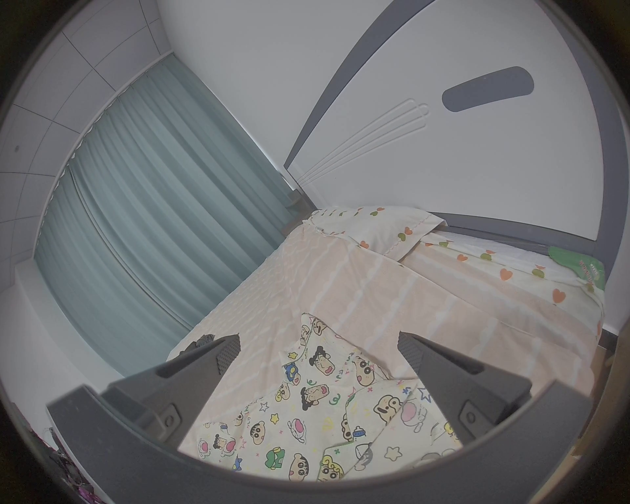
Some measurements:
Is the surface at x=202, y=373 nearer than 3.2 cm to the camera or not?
no
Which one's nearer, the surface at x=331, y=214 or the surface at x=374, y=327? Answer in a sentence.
Between the surface at x=331, y=214 and the surface at x=374, y=327, the one more in the foreground is the surface at x=374, y=327.
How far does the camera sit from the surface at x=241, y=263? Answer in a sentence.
The surface at x=241, y=263 is at a depth of 150.0 cm.
